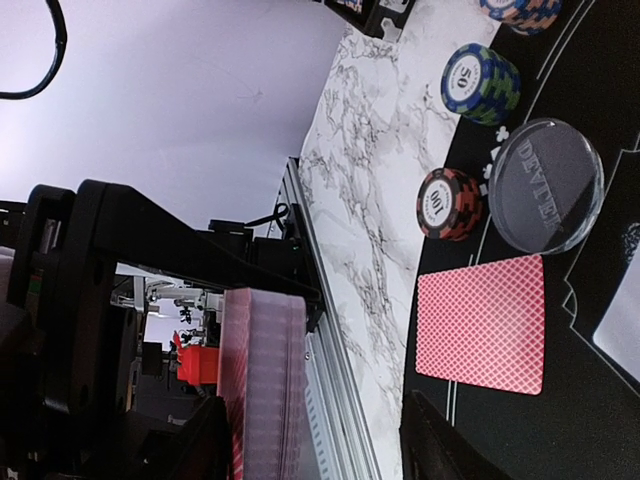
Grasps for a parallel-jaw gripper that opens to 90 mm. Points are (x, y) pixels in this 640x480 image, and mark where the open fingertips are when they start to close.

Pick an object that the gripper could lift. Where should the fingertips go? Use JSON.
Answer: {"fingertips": [[514, 270], [567, 101]]}

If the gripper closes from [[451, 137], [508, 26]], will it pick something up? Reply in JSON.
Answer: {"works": false, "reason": "blocked"}

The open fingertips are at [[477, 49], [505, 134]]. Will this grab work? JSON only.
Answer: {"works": true}

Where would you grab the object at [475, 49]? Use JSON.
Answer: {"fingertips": [[473, 137], [510, 45]]}

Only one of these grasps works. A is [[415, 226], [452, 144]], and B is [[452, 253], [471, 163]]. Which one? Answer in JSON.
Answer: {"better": "B", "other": "slips"}

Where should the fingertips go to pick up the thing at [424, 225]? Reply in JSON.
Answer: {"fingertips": [[443, 258], [464, 155]]}

